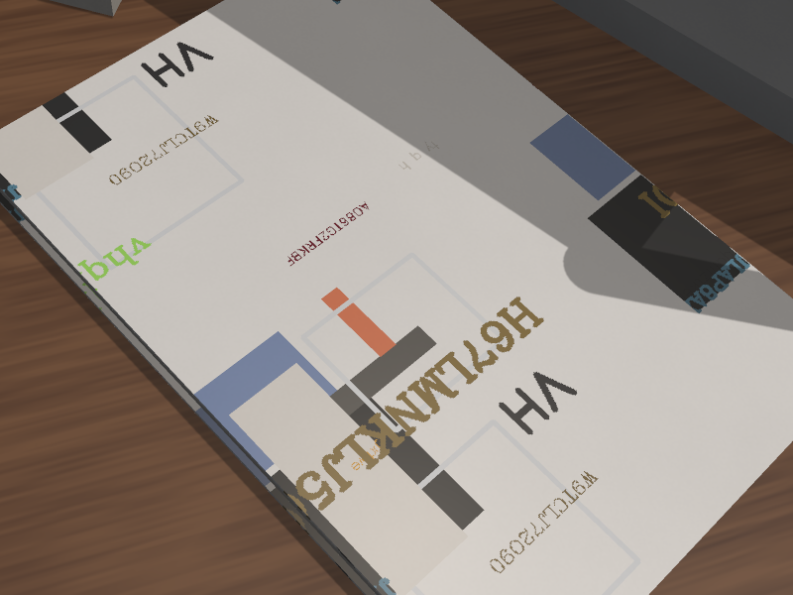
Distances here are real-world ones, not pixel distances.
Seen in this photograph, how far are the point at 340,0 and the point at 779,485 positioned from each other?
0.161 metres

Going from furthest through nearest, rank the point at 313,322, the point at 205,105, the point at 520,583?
the point at 205,105, the point at 313,322, the point at 520,583

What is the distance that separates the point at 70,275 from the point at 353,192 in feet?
0.219

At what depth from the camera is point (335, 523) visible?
22.9 centimetres

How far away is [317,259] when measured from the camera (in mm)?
260

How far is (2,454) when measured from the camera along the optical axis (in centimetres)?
23.9

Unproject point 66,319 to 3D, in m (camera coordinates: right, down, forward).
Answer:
(-0.073, 0.005, 0.256)

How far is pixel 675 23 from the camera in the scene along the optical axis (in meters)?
0.305

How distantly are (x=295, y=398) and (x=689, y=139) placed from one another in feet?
0.428

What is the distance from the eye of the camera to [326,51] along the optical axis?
0.960 ft

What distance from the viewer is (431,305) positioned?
0.257 m

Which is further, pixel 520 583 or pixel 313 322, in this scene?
pixel 313 322

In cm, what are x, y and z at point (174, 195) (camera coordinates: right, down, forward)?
(-5.1, -2.3, 26.5)

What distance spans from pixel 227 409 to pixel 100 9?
123 mm

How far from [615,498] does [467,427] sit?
0.033 meters

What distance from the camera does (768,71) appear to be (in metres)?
0.299

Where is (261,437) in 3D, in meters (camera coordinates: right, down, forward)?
(-0.028, 0.029, 0.237)

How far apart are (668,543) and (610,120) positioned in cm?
11.8

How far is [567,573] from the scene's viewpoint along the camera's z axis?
22.9 centimetres

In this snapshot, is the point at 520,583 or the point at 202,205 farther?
the point at 202,205

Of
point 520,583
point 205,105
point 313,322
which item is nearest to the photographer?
point 520,583

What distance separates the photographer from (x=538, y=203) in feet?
0.902
